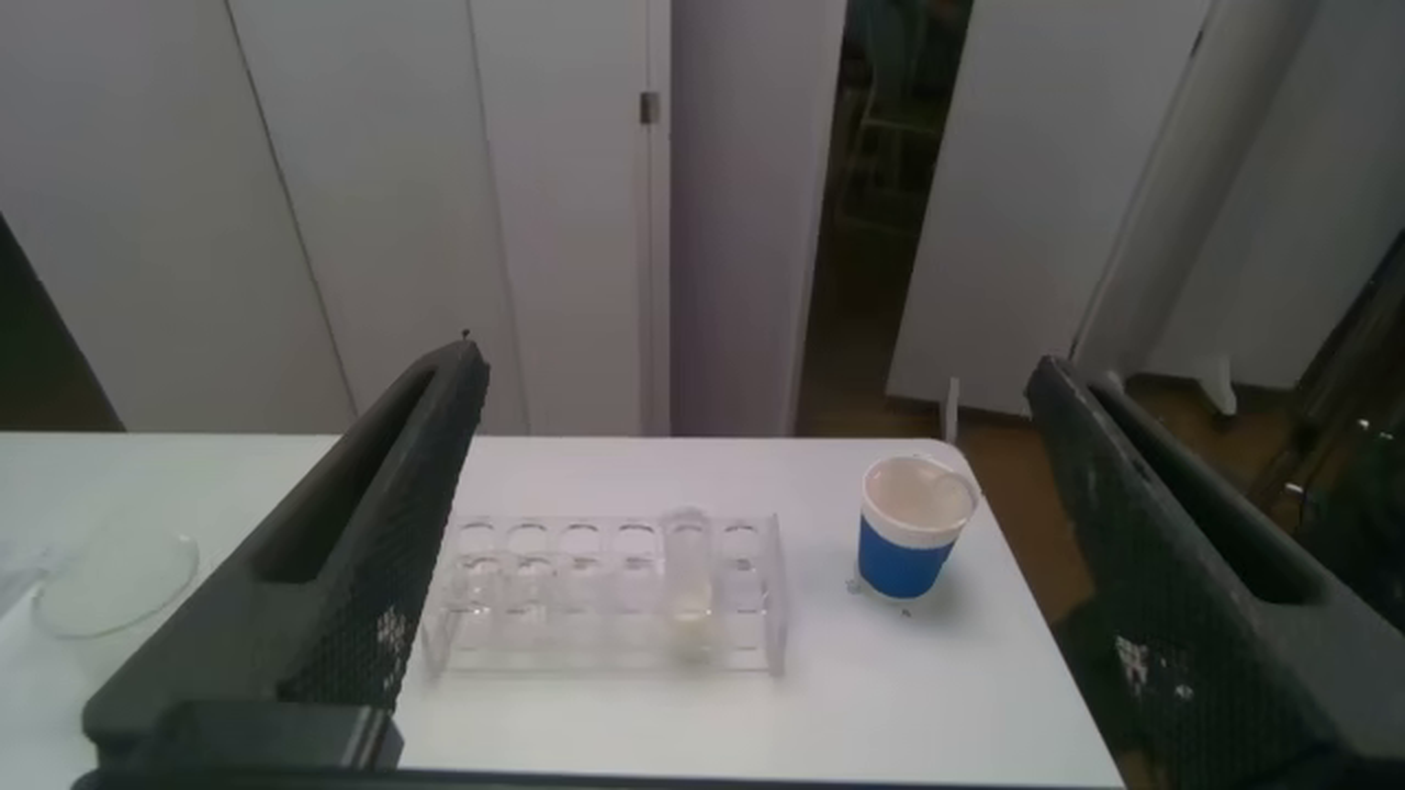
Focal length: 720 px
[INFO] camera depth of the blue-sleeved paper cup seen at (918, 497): 51.0 centimetres
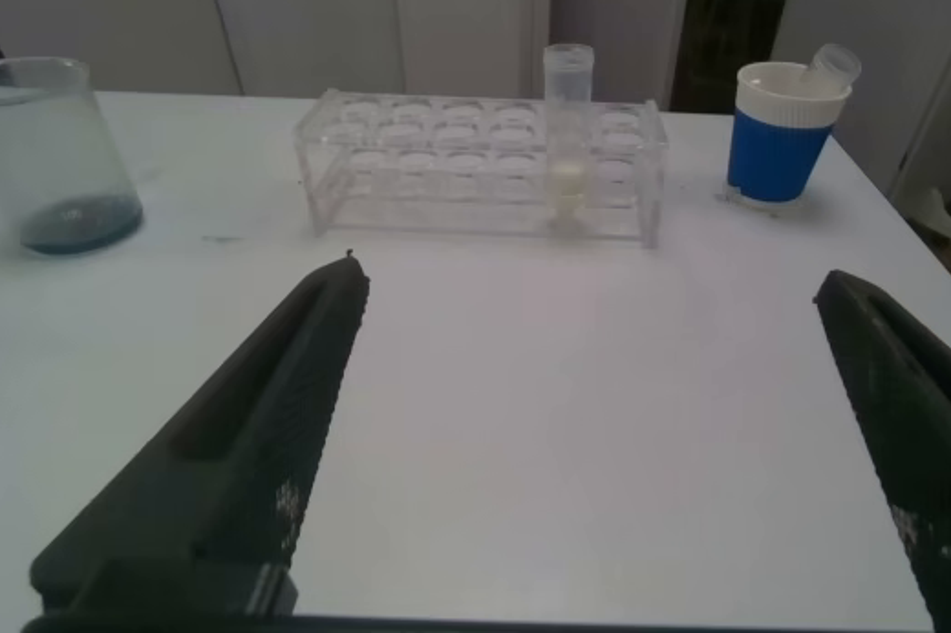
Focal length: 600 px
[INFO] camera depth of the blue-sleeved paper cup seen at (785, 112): 40.1 centimetres
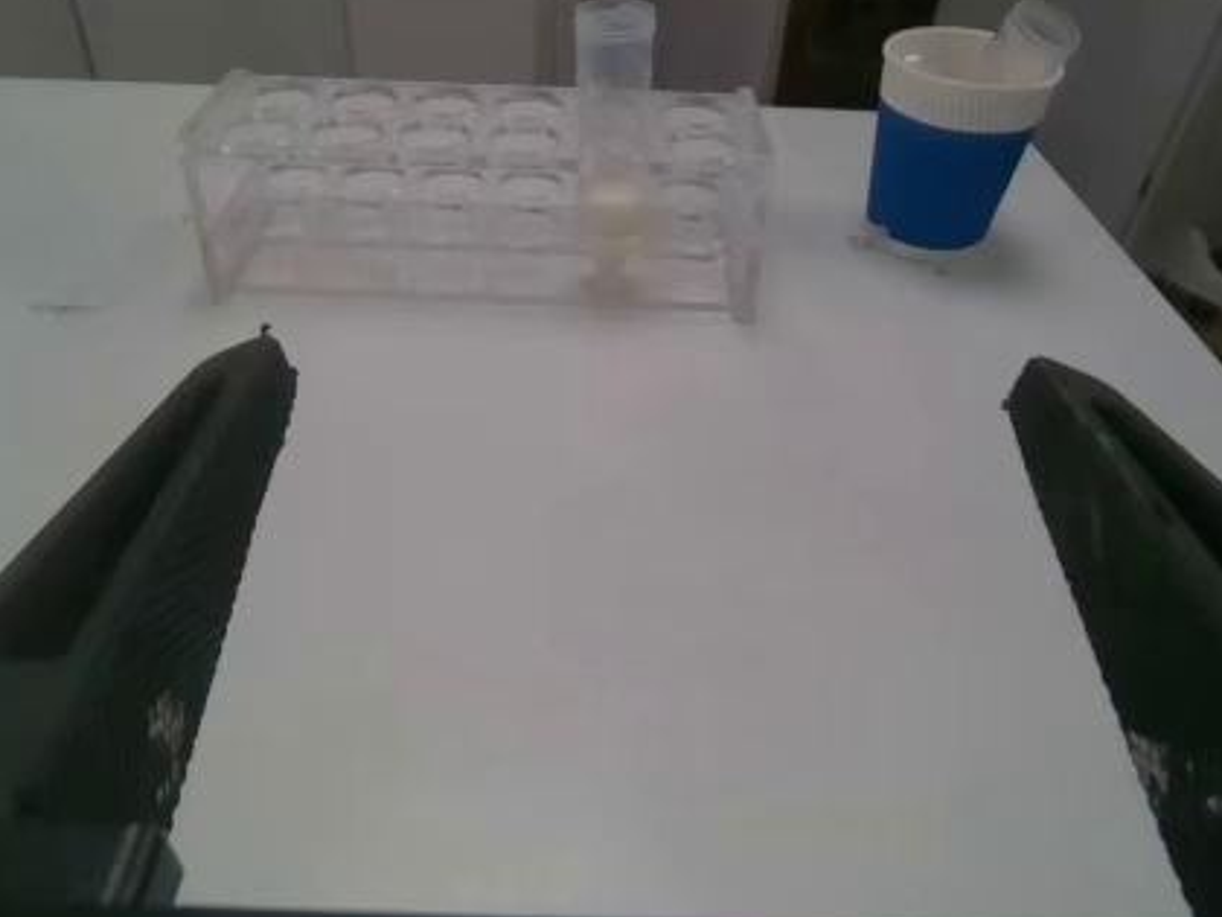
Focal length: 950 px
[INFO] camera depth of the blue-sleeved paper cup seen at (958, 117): 40.4 centimetres
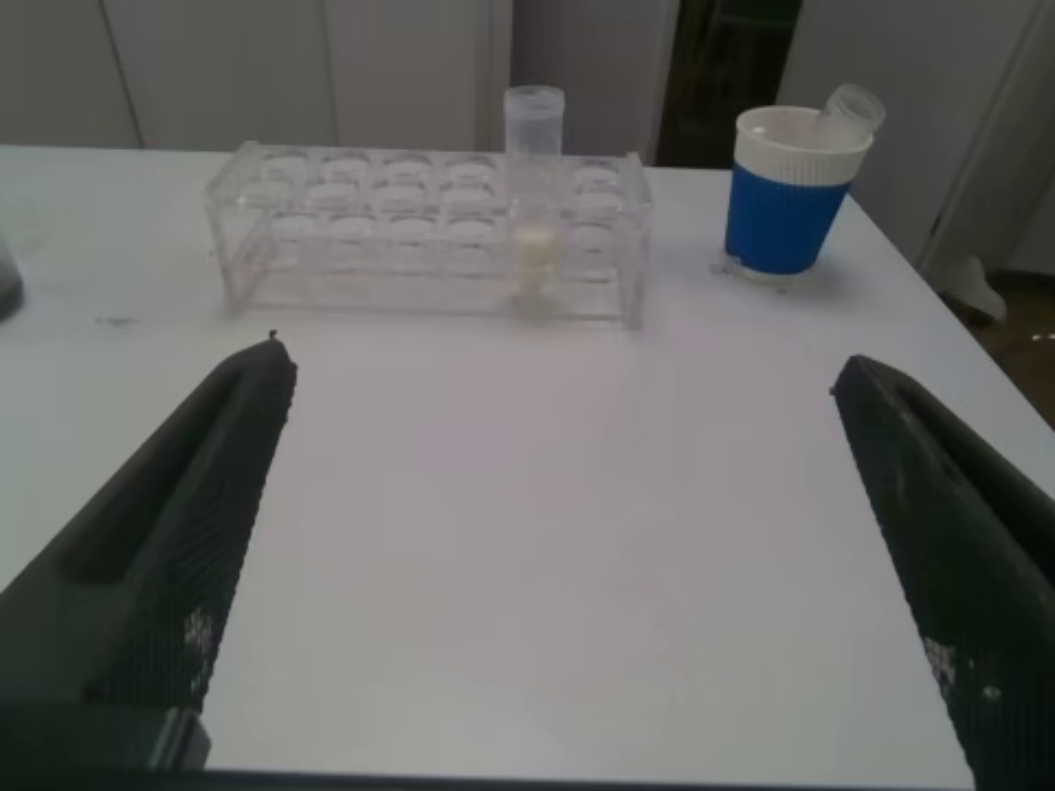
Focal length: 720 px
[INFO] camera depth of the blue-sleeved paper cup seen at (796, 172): 40.5 centimetres
